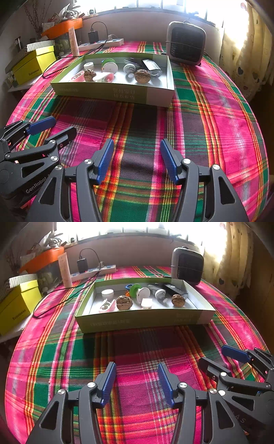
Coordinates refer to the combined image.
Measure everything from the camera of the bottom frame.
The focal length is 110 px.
farther object (the pink-and-white clip near x=107, y=305 | the plaid tablecloth near x=137, y=351): the pink-and-white clip
distance camera to the white candle near x=107, y=293: 20.6 centimeters
direct distance the plaid tablecloth near x=137, y=351–the dark remote near x=174, y=289: 17.6 centimeters
measured depth of the spot at pixel x=72, y=306: 21.7 centimeters
